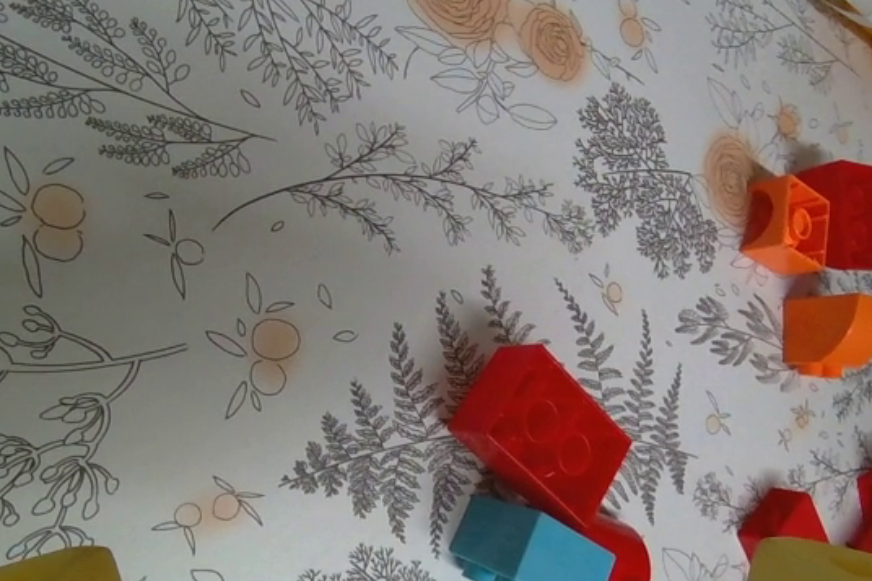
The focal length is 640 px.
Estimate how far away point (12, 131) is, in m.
0.14
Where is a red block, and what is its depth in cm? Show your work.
Location: (526, 419)
Endpoints: (481, 375), (607, 488)
Span in pixels = sqrt((607 - 481)^2 + (488 - 375)^2) = 169 px
Actual span: about 5.1 cm
Distance from the camera = focal length * actual span / span in pixels = 640 * 5.1 / 169 = 19.3 cm
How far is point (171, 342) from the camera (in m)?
0.15
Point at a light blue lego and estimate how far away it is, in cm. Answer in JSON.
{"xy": [511, 549], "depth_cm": 16.7}
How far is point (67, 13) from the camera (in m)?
0.14
